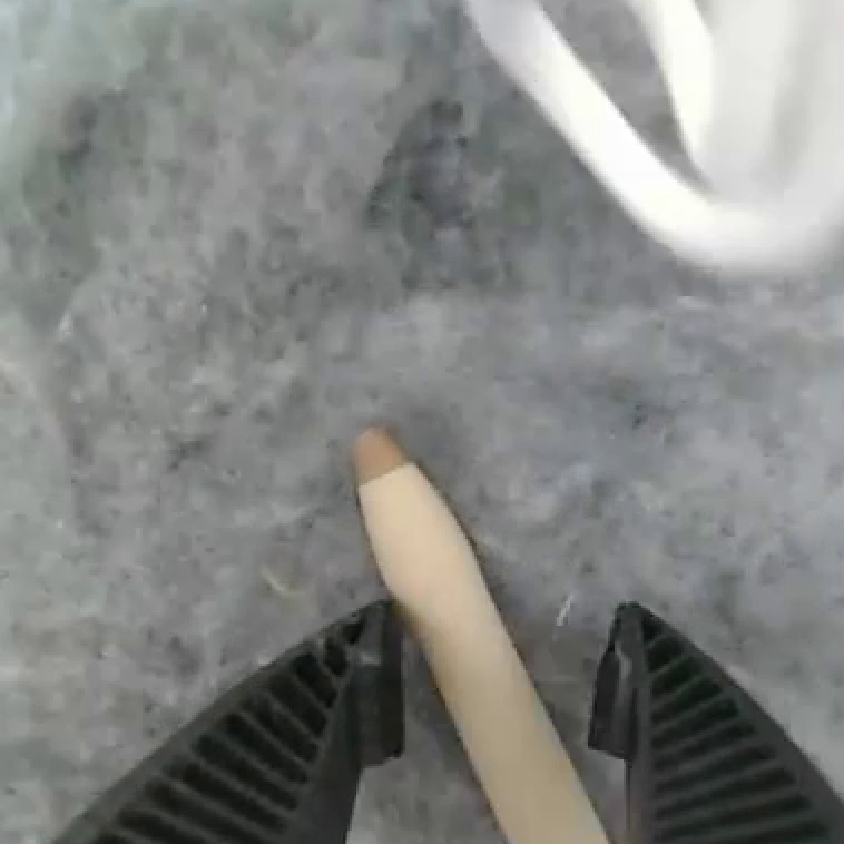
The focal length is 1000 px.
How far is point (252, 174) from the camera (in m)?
0.12
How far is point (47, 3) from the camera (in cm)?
12.0
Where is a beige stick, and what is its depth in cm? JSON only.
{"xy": [446, 609], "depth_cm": 12.1}
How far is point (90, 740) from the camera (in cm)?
12.9
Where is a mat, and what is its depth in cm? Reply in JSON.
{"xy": [41, 341], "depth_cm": 12.4}
